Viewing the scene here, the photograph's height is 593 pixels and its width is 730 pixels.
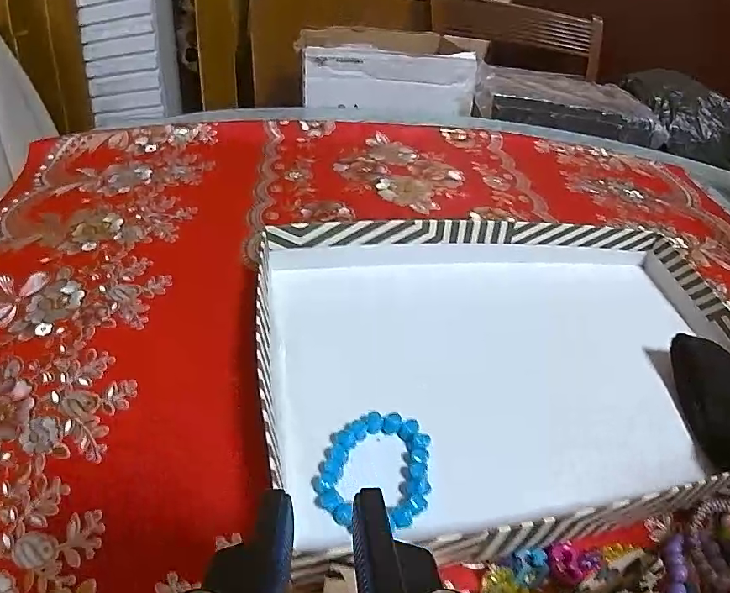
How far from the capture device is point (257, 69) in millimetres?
1010

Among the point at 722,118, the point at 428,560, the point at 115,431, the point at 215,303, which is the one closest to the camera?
the point at 428,560

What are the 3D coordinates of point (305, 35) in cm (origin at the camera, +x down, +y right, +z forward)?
(-46.4, -9.5, 82.6)

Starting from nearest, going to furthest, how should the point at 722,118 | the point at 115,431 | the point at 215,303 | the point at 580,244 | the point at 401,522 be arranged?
the point at 401,522 < the point at 115,431 < the point at 215,303 < the point at 580,244 < the point at 722,118

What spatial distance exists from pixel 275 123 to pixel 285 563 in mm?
557

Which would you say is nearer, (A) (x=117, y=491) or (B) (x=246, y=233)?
(A) (x=117, y=491)

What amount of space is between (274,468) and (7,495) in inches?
5.98

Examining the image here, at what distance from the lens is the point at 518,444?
0.257 meters

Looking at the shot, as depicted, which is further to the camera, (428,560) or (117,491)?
(117,491)

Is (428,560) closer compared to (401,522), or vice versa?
(428,560)

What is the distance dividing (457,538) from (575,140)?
64.0 cm

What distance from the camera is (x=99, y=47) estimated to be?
38.42 inches

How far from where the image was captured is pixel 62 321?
1.024 feet

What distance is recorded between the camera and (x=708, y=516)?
219 mm

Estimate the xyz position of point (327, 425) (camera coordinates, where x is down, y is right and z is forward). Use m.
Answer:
(0.066, -0.019, 0.257)

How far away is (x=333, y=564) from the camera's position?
16.2 centimetres

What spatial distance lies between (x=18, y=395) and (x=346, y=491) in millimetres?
207

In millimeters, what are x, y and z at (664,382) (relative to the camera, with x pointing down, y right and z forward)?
(50, 203, 303)

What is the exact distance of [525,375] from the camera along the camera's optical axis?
29.7cm

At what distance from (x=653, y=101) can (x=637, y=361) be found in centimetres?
73.1

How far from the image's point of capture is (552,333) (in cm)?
33.1

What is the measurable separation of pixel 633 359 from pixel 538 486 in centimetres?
13.7

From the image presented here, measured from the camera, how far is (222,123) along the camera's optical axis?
1.877 ft
